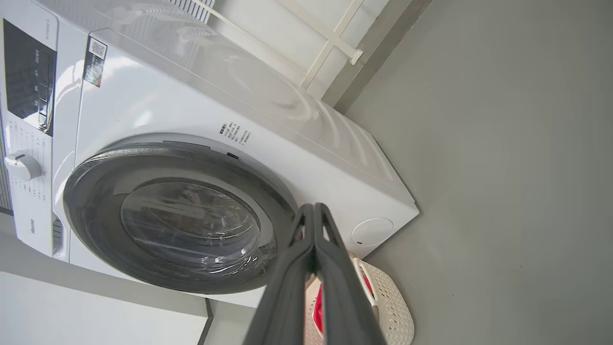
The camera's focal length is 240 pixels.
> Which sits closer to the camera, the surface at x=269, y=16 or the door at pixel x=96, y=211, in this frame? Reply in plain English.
Weighing the surface at x=269, y=16 against the door at pixel x=96, y=211 for camera distance, the nearer is the door at pixel x=96, y=211.
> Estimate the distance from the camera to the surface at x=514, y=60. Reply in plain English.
The camera is separated from the surface at x=514, y=60 by 518 mm.
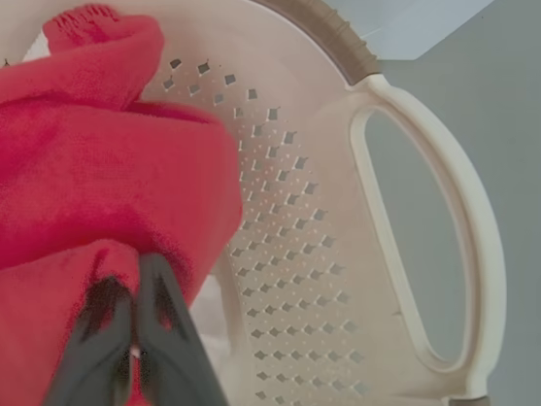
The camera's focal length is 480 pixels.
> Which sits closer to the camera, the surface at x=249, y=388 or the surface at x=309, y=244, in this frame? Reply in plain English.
Weighing the surface at x=249, y=388 against the surface at x=309, y=244 for camera distance, the nearer is the surface at x=309, y=244.
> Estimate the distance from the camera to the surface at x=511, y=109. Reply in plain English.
The camera is separated from the surface at x=511, y=109 by 440 mm.
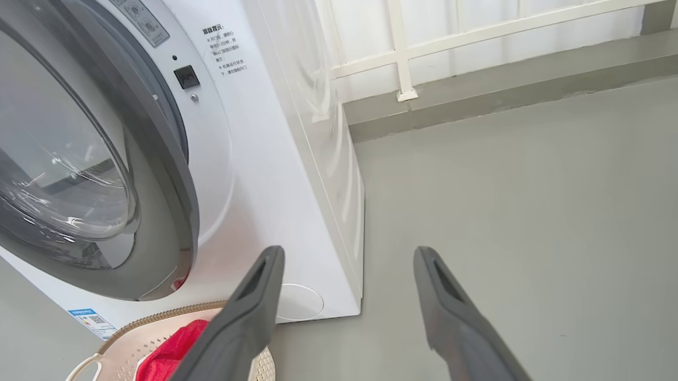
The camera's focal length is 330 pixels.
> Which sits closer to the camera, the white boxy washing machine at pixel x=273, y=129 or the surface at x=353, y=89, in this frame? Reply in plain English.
Weighing the white boxy washing machine at pixel x=273, y=129 against the surface at x=353, y=89 for camera distance, the nearer is the white boxy washing machine at pixel x=273, y=129.
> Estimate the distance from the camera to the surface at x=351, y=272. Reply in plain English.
The camera is separated from the surface at x=351, y=272 by 574 mm.
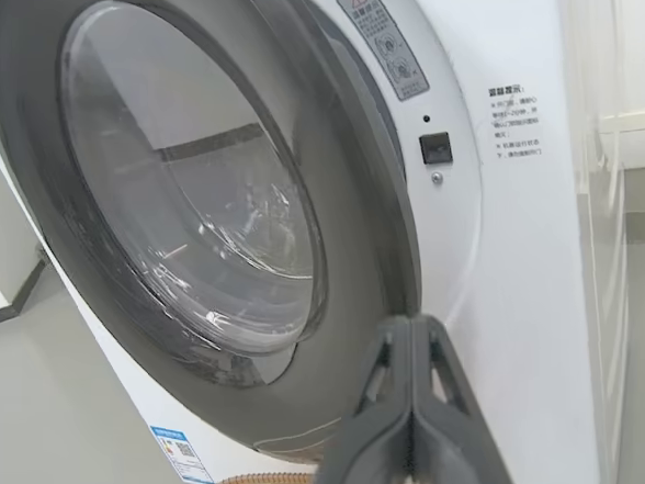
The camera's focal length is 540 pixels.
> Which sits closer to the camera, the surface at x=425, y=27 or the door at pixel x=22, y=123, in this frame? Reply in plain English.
Weighing the surface at x=425, y=27 against the door at pixel x=22, y=123 for camera distance, the nearer is the surface at x=425, y=27.
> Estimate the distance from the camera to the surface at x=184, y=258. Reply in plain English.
The camera is separated from the surface at x=184, y=258 by 596 mm.
